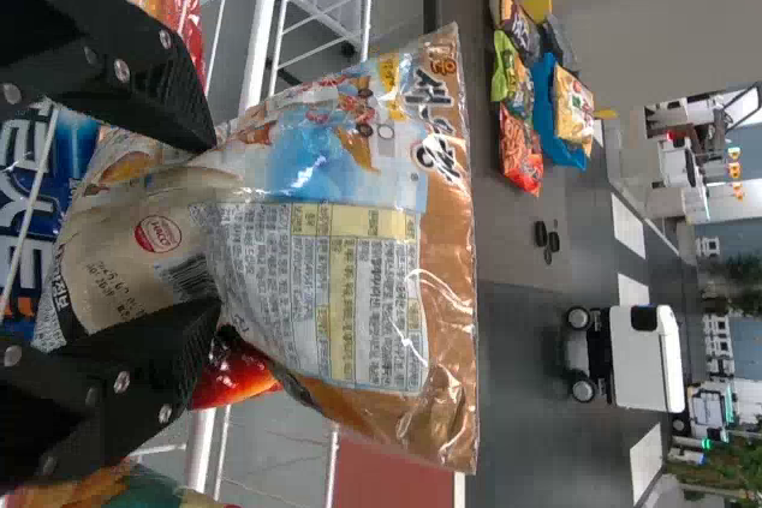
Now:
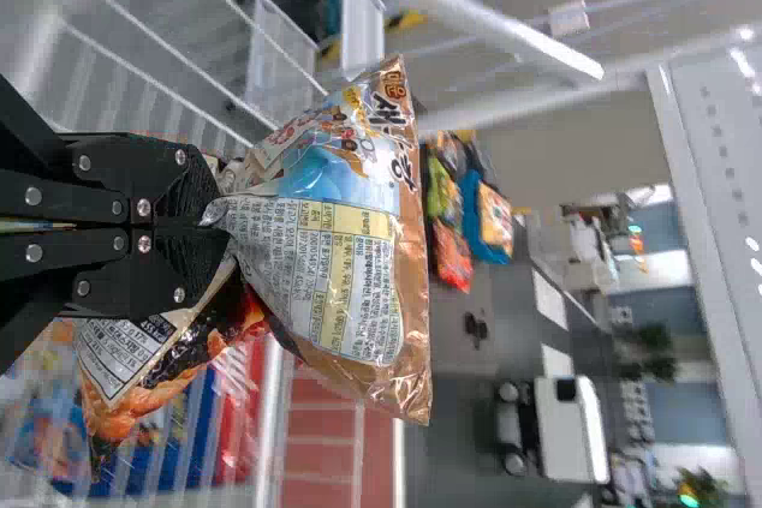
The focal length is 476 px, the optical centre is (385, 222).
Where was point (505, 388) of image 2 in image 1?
[575, 314]
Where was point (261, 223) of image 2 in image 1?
moved
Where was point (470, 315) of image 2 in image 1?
[541, 223]
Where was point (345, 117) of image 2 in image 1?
moved
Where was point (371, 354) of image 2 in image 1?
moved
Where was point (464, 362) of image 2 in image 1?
[532, 275]
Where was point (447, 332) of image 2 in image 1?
[514, 241]
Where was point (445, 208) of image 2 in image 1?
[513, 93]
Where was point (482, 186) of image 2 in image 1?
[559, 70]
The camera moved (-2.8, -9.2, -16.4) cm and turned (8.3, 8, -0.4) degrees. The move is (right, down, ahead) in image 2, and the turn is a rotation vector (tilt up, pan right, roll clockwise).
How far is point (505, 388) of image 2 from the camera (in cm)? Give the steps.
Match in image 1: (575, 314)
Lens distortion: small
Without the rotation = (575, 314) rotated by (-8.3, -8, 0.4) degrees = (506, 383)
Shift in y = 383 - 388 = -5 px, too small to triangulate
Depth: about 372.5 cm
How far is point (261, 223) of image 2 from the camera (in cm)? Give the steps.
Match in image 1: it moved, so can't triangulate
Depth: about 15.6 cm
